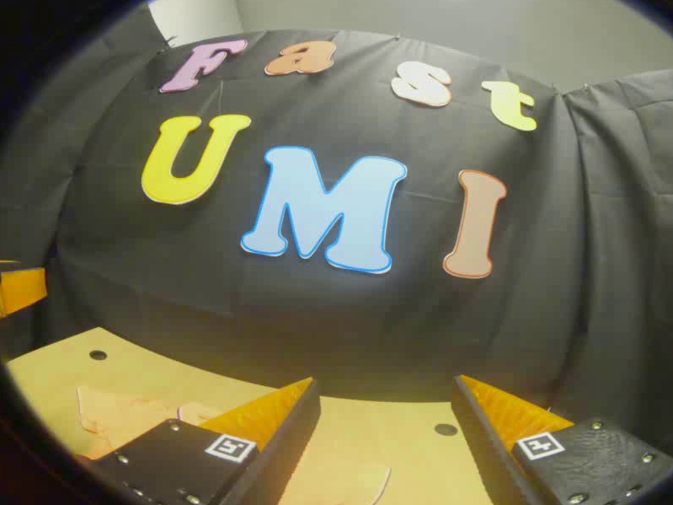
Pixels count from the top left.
The depth of point 517,180 is 616 millimeters.
The depth of point 508,89 is 668 millimeters.
In camera coordinates, point 403,79 has a depth of 669 millimeters.
Looking through the camera, point 564,292 is about 559 millimeters away.
